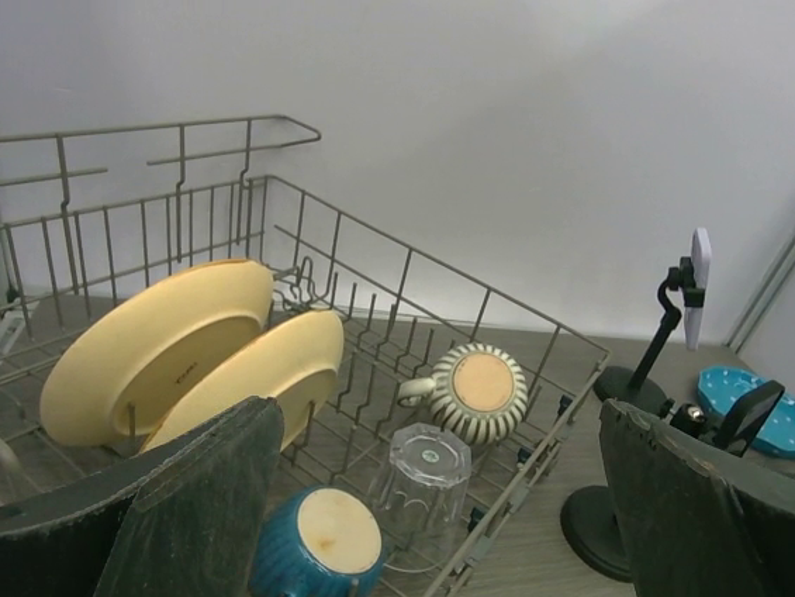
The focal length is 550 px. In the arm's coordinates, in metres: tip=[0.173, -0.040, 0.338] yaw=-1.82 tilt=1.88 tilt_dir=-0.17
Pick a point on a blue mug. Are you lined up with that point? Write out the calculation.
Blue mug: at (320, 549)
Spot straight below the gripper: below the picture
Offset right in the picture ≈ -0.024 m
Offset up in the picture ≈ 0.102 m
Picture right, in the arm's axes = (cos(yaw), sin(yaw)) = (cos(-1.82), sin(-1.82)) = (-0.247, -0.969)
Picture up, in the arm's axes = (-sin(yaw), cos(yaw)) = (0.969, -0.247)
Move = offset right * picture right + offset up * picture up = -0.024 * (-0.247, -0.969) + 0.102 * (0.969, -0.247) = (0.105, -0.002) m
Target = tip + move = (0.173, -0.040) + (0.105, -0.002) = (0.278, -0.042) m
Length of the move = sqrt(0.105^2 + (-0.002)^2) = 0.105 m
Lined up (within 0.02 m)? 0.105 >= 0.02, so no
